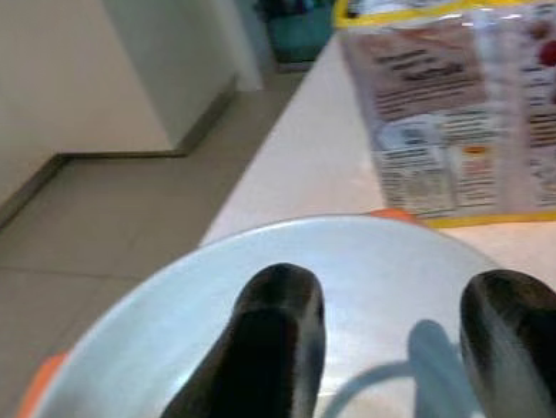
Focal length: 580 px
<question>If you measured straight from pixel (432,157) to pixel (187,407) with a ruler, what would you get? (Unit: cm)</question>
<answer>roughly 22 centimeters</answer>
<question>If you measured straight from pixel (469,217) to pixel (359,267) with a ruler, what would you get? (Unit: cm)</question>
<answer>roughly 11 centimeters</answer>
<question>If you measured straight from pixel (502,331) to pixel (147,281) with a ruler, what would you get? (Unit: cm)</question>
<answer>roughly 16 centimeters</answer>
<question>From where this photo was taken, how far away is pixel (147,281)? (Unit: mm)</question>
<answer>roughly 219 millimeters</answer>
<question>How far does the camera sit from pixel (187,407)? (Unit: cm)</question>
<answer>roughly 7 centimeters</answer>
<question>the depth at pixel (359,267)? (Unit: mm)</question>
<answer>roughly 204 millimeters</answer>
